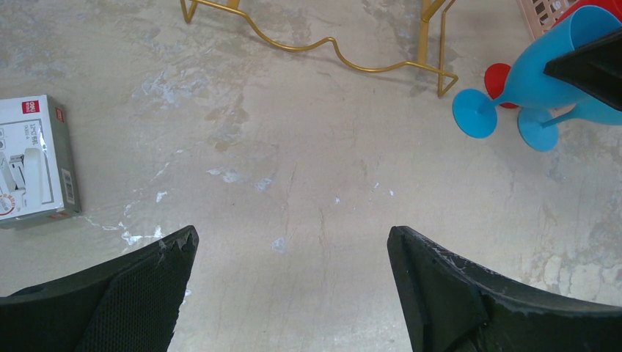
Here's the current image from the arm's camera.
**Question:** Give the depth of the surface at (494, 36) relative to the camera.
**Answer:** Around 494 mm.

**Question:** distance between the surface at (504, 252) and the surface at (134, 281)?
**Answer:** Around 443 mm.

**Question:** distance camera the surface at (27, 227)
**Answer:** Around 290 mm.

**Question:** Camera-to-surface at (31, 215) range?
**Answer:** Around 266 mm.

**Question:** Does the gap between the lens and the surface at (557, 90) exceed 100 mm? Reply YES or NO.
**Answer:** YES.

